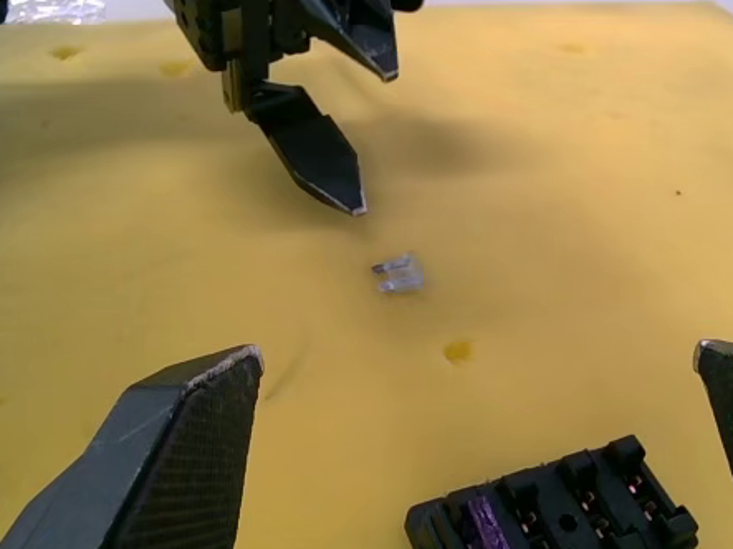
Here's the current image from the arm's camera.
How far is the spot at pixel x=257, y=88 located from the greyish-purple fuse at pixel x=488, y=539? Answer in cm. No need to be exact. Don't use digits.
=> twenty-two centimetres
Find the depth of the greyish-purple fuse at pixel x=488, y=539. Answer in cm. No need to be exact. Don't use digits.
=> fifteen centimetres
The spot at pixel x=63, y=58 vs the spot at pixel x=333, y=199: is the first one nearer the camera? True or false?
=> false
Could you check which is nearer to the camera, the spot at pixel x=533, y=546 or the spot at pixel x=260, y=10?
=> the spot at pixel x=533, y=546
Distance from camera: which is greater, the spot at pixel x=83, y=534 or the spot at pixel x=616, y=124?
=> the spot at pixel x=616, y=124
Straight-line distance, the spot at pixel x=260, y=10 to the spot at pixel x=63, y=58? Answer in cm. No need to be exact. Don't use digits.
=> nineteen centimetres
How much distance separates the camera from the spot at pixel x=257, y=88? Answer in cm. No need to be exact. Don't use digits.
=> thirty centimetres
